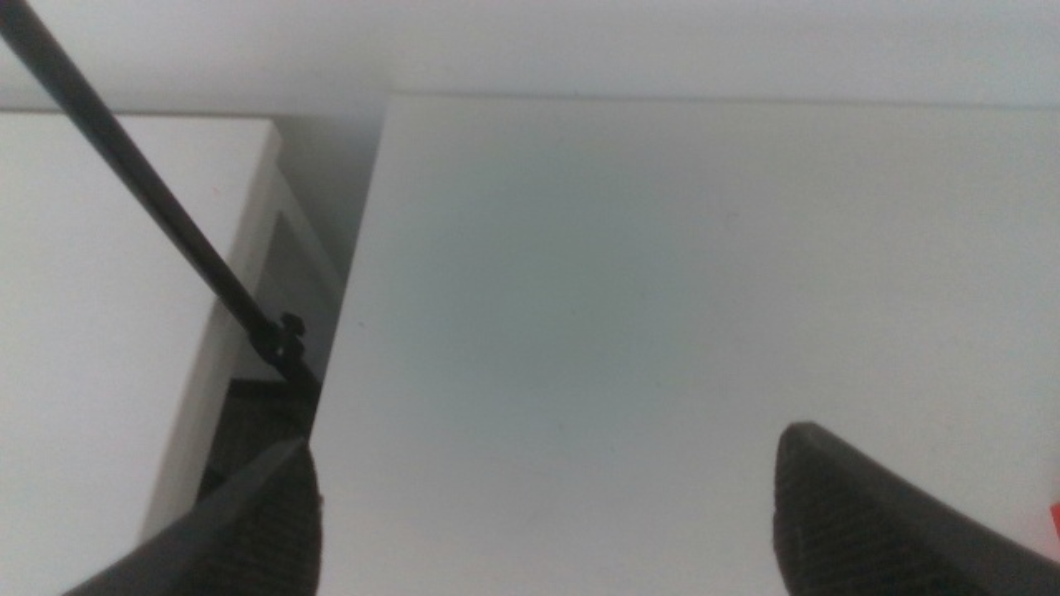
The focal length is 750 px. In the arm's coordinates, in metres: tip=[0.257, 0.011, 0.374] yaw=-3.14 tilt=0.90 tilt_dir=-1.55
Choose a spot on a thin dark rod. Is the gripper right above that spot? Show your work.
Thin dark rod: pixel (151, 199)
Going straight down, the gripper lands: below the picture
Offset right in the picture ~ -0.244 m
Offset up in the picture ~ 0.259 m
Picture right, in the arm's axes = (cos(yaw), sin(yaw)) = (cos(-3.14), sin(-3.14)) = (-1.000, -0.002)
Picture up, in the arm's axes = (-sin(yaw), cos(yaw)) = (0.002, -1.000)
Move = offset right * picture right + offset up * picture up = -0.244 * (-1.000, -0.002) + 0.259 * (0.002, -1.000) = (0.245, -0.259) m
Target = tip + move = (0.257, 0.011) + (0.245, -0.259) = (0.502, -0.248) m
Distance to move = sqrt(0.245**2 + (-0.259)**2) = 0.357 m
Lined up (within 0.02 m)? 0.357 >= 0.02, so no
